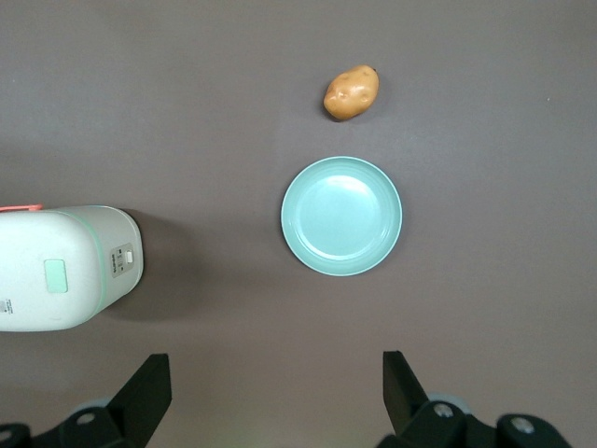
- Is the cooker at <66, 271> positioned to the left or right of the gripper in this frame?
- Left.
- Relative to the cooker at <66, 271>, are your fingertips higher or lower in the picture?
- Lower.
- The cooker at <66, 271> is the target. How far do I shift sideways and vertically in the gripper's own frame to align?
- Left: 295 mm and down: 45 mm.
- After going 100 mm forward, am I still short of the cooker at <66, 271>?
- Yes.
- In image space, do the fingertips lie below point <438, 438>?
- No.
